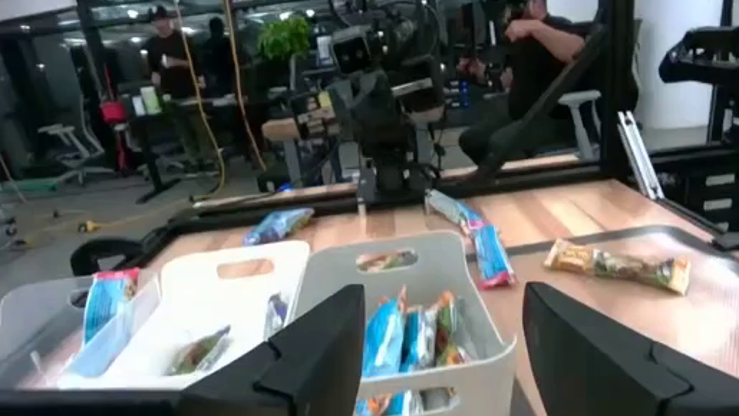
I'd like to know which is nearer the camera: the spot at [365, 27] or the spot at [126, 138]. the spot at [365, 27]
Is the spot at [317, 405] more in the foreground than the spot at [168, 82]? yes
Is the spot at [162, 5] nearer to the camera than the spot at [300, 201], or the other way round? the spot at [300, 201]
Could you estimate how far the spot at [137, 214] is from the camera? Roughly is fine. 361 centimeters
